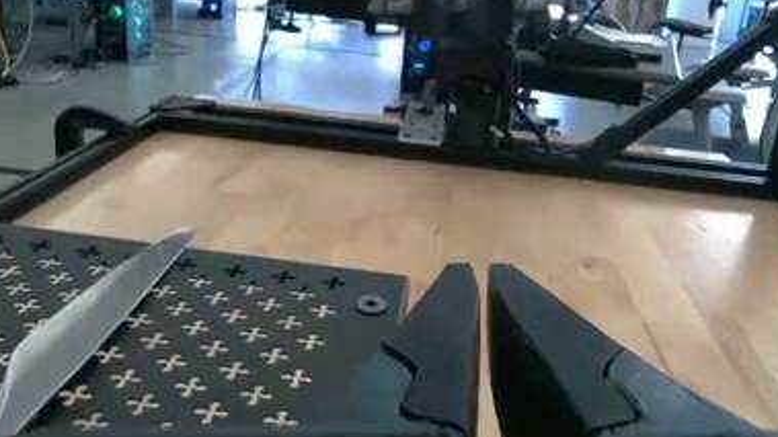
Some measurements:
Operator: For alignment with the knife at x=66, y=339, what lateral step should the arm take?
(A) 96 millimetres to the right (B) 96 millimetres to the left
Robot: B
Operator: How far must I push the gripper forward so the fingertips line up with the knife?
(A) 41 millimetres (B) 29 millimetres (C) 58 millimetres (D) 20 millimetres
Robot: A
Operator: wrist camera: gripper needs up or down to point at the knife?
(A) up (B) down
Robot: B
